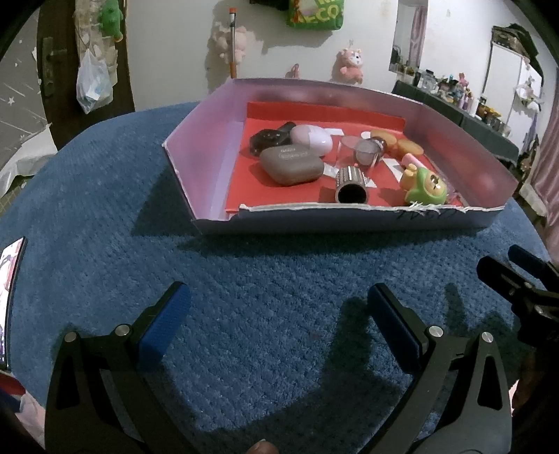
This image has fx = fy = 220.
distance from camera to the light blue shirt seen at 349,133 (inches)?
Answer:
not in frame
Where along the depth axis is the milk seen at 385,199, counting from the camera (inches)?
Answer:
not in frame
Give the pixel coordinates of a lilac cardboard tray.
Answer:
206,154
